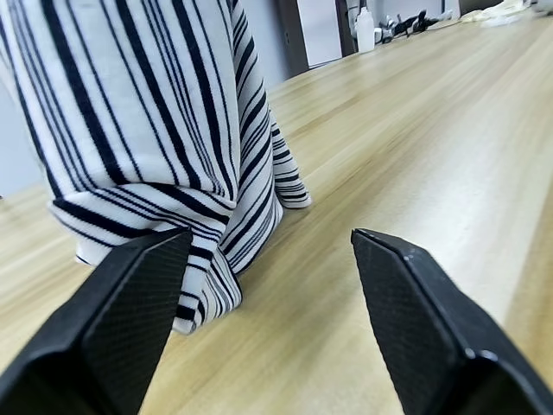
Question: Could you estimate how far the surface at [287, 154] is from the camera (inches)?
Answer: 7.3

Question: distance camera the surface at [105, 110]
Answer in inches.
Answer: 3.4

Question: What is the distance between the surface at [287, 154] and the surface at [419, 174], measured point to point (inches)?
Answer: 4.5

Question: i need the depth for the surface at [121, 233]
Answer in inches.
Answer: 3.7

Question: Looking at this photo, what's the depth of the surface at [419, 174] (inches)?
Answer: 8.5

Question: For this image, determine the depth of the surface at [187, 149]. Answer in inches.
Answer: 4.1

